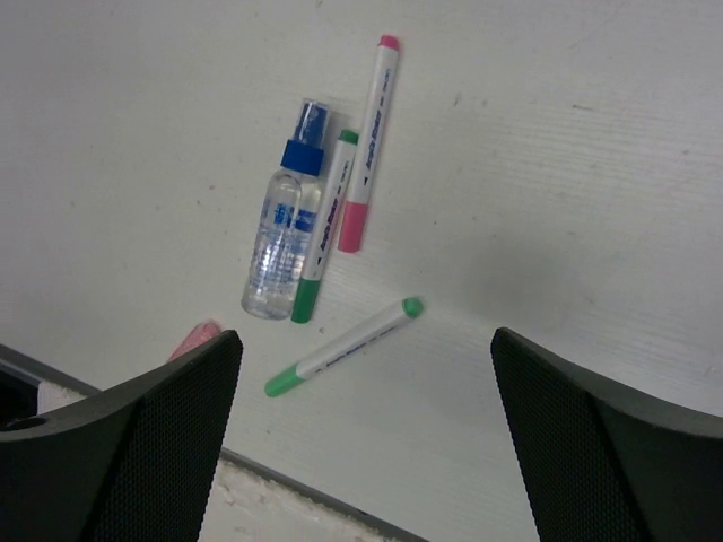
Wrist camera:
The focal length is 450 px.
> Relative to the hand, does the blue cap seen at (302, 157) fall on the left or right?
left
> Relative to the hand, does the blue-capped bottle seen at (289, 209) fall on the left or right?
left
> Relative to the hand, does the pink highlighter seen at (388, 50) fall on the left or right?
right
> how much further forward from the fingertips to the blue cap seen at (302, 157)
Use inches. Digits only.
5.1
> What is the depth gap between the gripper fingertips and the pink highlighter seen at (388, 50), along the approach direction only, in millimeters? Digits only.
168
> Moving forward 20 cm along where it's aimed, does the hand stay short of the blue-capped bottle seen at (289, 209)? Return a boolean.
False
